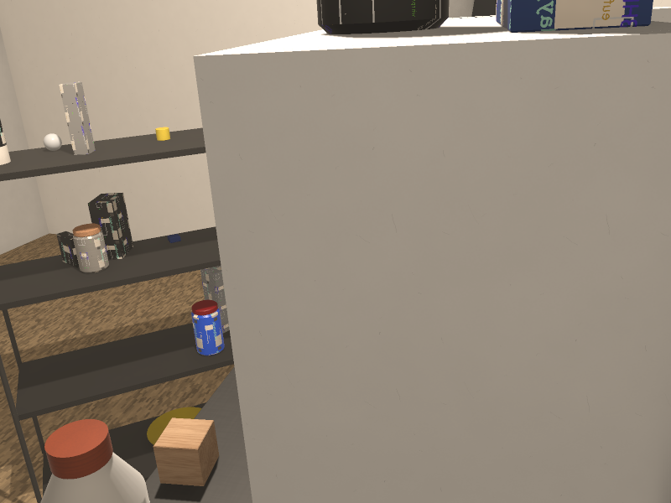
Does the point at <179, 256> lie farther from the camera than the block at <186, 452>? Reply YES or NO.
YES

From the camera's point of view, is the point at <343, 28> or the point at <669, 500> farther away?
The point at <343, 28>

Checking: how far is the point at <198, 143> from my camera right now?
1.549 metres

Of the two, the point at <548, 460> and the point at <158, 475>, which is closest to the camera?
The point at <548, 460>

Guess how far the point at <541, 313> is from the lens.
0.256 metres

